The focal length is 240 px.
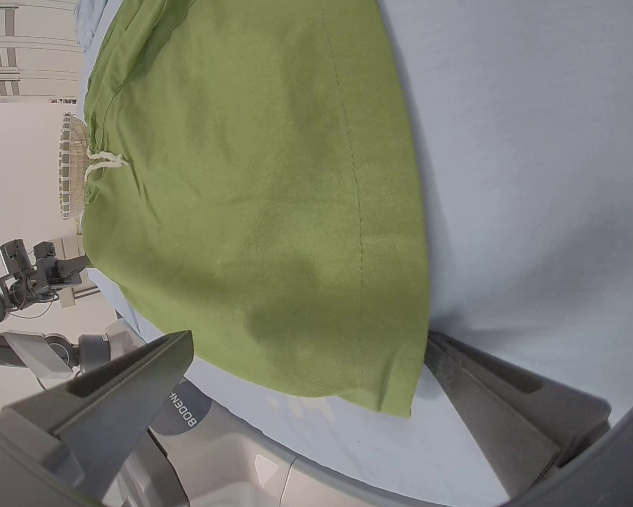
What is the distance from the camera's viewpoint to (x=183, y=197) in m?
0.140

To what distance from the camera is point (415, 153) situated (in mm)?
64

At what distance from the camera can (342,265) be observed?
86 mm

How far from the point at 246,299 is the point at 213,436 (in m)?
0.179

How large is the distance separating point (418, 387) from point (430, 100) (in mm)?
97

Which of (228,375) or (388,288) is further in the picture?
(228,375)

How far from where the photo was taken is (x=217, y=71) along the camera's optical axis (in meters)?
0.100

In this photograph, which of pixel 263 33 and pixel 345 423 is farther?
pixel 345 423

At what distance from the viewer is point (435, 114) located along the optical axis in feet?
0.191

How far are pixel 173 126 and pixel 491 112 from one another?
0.559 feet

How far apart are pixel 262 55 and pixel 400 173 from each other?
7.9 cm

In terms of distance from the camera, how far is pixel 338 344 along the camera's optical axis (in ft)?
0.280

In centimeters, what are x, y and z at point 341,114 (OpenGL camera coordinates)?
(0.9, 4.5, -7.2)

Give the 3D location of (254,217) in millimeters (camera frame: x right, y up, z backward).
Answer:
(-28, 16, -105)

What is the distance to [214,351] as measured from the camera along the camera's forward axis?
123mm

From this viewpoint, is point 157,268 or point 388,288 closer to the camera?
point 388,288

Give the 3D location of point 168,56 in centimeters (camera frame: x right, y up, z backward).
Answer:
(-11.0, 14.3, -12.6)

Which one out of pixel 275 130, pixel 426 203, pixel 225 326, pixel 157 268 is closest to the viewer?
pixel 426 203

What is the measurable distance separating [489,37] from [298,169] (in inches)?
2.96

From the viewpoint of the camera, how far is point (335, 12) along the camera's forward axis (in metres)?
0.061

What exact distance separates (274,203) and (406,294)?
0.061 metres

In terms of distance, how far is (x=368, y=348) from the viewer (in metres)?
0.081

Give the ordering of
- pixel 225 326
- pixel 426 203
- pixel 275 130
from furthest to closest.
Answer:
1. pixel 225 326
2. pixel 275 130
3. pixel 426 203
